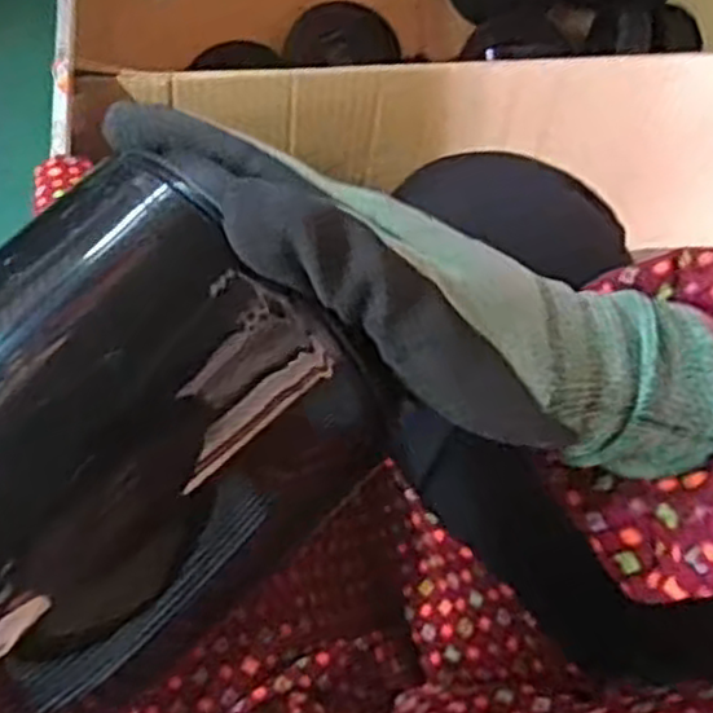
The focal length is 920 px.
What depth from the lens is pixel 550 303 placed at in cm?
26.7

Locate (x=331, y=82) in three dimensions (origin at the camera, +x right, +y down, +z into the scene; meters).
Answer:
(-0.017, -0.196, 0.638)

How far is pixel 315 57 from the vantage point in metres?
0.944

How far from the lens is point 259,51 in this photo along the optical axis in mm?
955

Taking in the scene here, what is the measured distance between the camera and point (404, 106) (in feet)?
2.158

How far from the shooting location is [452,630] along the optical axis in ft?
1.618

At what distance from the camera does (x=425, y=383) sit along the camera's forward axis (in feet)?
0.824

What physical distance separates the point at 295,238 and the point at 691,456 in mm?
135

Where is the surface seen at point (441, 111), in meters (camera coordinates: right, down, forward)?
(0.061, -0.179, 0.665)

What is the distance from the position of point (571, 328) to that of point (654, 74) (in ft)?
1.594

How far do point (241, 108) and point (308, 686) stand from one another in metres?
0.373

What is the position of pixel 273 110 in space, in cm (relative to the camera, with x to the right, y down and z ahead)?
(-5.9, -17.7, 64.1)

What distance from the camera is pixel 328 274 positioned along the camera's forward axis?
23.2 cm

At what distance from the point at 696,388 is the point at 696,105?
511mm

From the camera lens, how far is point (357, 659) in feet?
1.579

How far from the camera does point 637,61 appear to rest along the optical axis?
0.669 m
